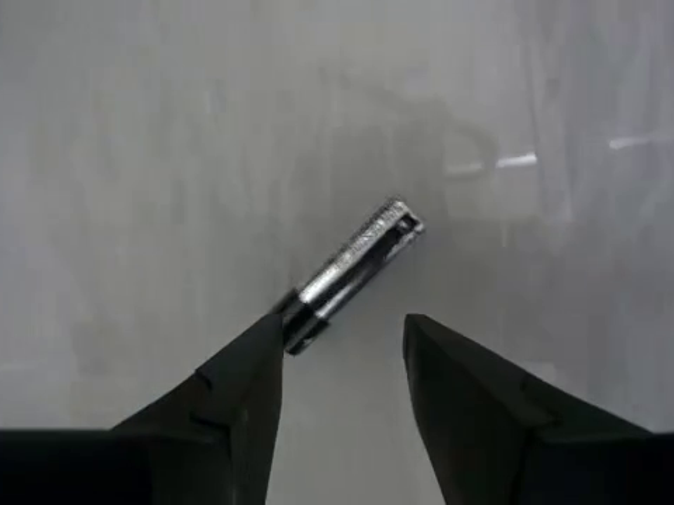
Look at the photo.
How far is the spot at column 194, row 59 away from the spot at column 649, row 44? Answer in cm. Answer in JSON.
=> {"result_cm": 11.4}
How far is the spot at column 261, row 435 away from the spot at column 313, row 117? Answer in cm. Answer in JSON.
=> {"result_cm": 8.3}
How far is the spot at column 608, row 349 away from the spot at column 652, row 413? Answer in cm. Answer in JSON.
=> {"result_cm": 2.2}
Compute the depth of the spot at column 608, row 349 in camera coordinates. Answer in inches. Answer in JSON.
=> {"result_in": 5.0}
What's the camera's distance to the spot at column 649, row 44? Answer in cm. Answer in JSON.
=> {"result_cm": 11.5}
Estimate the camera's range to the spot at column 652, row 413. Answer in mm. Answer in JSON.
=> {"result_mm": 130}
